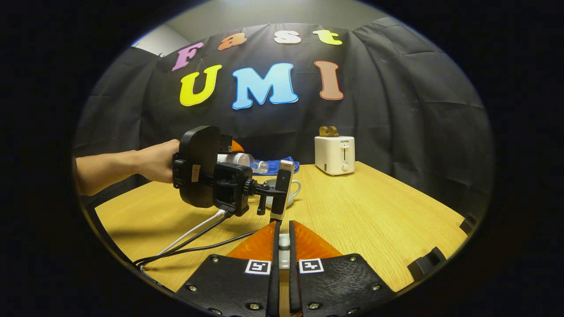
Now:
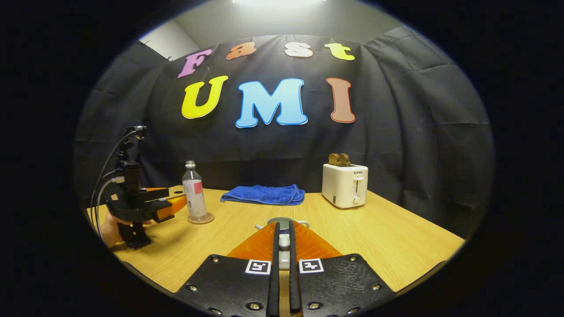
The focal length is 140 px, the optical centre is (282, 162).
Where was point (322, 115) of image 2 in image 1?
[312, 94]
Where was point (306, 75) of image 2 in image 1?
[296, 59]
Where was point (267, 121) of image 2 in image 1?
[261, 102]
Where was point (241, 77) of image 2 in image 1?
[234, 65]
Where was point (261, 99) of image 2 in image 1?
[255, 82]
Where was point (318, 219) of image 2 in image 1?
[311, 186]
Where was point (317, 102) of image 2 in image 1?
[306, 82]
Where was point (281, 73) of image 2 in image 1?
[271, 59]
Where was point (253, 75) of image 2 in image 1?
[245, 62]
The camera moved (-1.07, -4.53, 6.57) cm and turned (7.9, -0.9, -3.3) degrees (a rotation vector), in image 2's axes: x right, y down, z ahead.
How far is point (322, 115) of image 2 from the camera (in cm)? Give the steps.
Match in image 1: (312, 94)
Lens distortion: too large to triangulate
Depth: about 64.6 cm
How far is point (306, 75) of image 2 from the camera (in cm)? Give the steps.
Match in image 1: (296, 59)
Lens distortion: too large to triangulate
Depth: about 63.4 cm
